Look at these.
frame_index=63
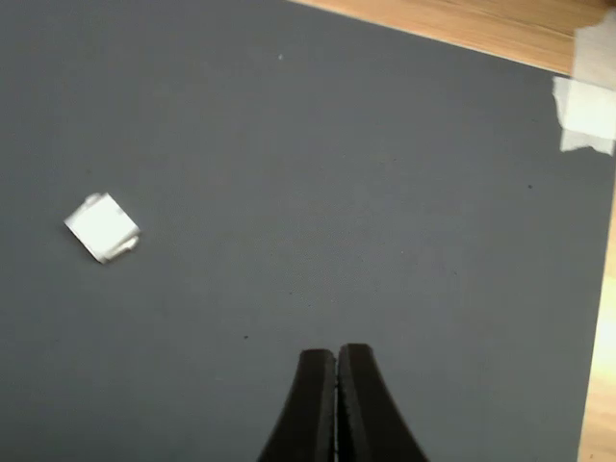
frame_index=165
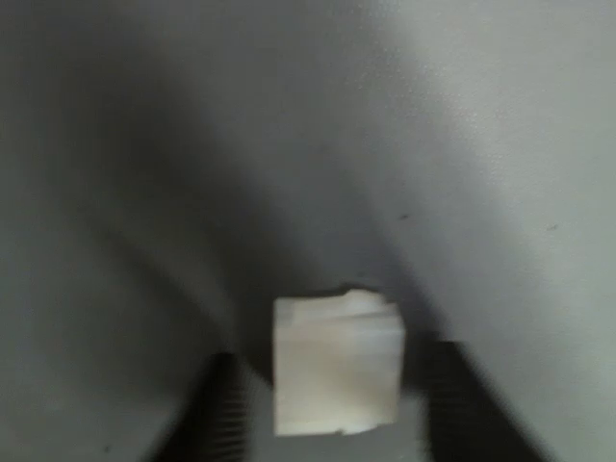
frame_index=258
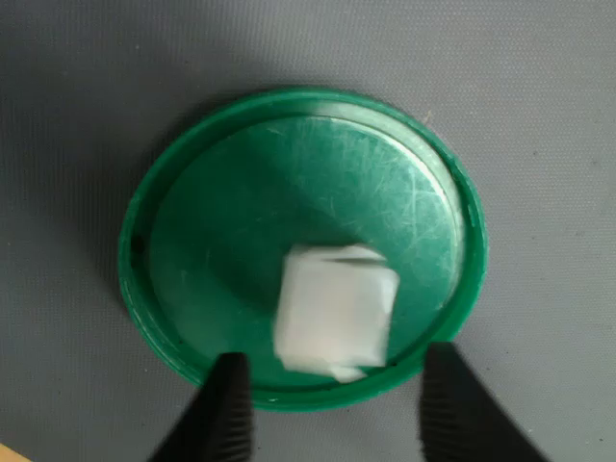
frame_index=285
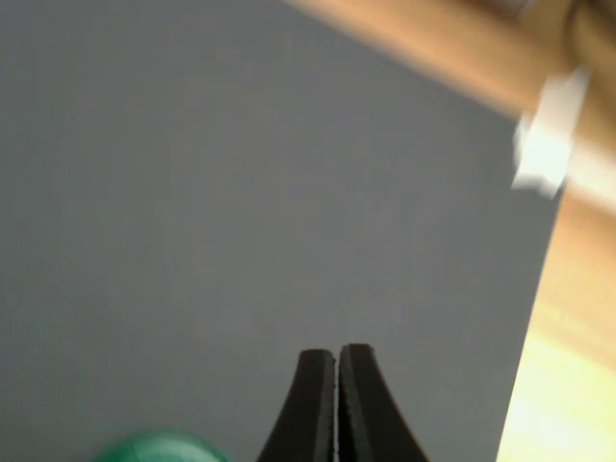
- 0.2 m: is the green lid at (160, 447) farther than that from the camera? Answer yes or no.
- Yes
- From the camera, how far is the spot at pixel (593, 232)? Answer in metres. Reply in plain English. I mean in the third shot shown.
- Around 0.151 m.
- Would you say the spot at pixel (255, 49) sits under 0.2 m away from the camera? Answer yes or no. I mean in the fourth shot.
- No
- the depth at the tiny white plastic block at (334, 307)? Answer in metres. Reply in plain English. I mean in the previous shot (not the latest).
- Approximately 0.144 m.
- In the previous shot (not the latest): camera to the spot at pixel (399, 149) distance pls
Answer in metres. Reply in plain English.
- Approximately 0.132 m.
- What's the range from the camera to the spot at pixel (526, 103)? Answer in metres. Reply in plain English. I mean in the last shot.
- The depth is 0.383 m.
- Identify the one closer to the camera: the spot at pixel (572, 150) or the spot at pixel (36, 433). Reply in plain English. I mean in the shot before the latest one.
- The spot at pixel (572, 150), I think.
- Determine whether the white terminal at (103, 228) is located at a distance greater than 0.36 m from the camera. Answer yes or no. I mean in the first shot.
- No
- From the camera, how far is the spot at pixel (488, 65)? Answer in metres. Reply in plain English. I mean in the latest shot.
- Approximately 0.383 m.
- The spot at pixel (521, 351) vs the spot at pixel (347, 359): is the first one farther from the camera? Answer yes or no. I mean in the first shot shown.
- Yes
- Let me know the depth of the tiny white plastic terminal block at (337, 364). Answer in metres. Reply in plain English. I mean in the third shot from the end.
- The depth is 0.110 m.
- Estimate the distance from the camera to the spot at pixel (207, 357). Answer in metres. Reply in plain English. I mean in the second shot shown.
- I'd estimate 0.122 m.
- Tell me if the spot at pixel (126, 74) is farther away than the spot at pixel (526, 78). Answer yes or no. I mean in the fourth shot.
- No
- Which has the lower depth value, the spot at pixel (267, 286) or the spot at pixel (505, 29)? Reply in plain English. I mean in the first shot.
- The spot at pixel (267, 286) is in front.
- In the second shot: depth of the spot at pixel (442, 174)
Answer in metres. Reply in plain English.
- Roughly 0.105 m from the viewpoint.
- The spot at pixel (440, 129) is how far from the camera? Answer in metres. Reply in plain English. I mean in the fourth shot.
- Its depth is about 0.364 m.
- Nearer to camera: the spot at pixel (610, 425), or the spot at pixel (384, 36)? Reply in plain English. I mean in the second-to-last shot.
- The spot at pixel (384, 36) is closer to the camera.
